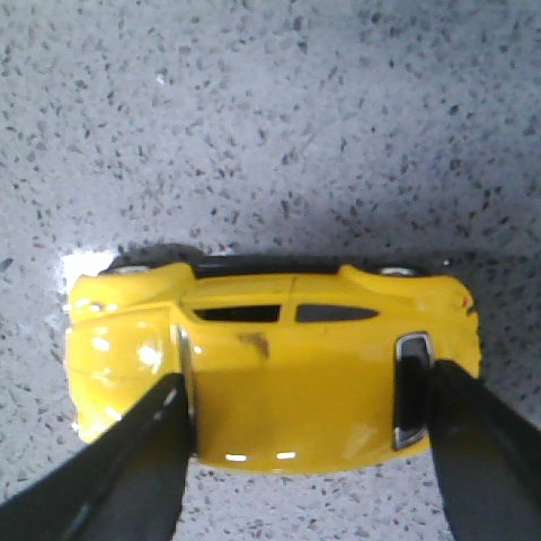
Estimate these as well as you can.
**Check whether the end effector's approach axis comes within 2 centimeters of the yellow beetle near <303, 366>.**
Yes

